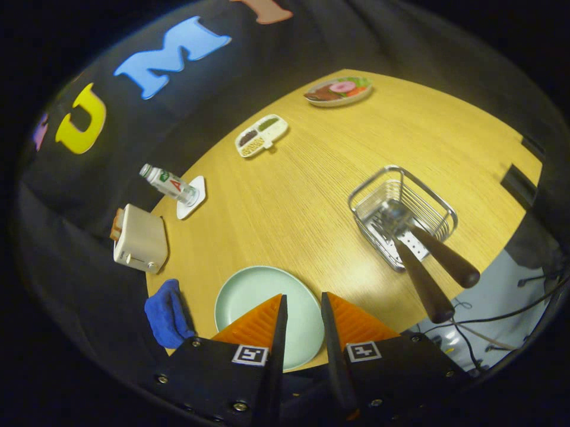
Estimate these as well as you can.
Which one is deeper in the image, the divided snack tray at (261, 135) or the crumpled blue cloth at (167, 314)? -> That would be the divided snack tray.
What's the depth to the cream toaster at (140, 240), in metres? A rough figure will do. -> It's about 0.40 metres away.
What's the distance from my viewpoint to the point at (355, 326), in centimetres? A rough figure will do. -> Roughly 9 centimetres.
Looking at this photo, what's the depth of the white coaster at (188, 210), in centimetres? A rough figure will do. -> 50 centimetres or so.
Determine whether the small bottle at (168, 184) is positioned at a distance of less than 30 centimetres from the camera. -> no
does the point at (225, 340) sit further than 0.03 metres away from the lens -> yes
